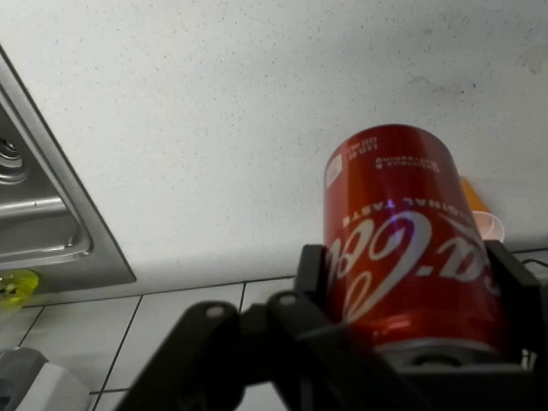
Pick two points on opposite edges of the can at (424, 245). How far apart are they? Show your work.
Physical span: about 5.1 cm
Endpoints: (326, 267), (480, 234)
Apparent span = sqrt((480 - 326)^2 + (267 - 234)^2) = 157 px
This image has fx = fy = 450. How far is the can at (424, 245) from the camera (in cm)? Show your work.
Depth = focal length * physical span / apparent span = 450 * 5.1 / 157 = 14.6 cm
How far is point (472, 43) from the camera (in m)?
0.567
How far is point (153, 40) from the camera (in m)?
0.568
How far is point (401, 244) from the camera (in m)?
0.135
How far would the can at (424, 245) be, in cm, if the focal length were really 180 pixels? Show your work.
Depth = focal length * physical span / apparent span = 180 * 5.1 / 157 = 5.8 cm
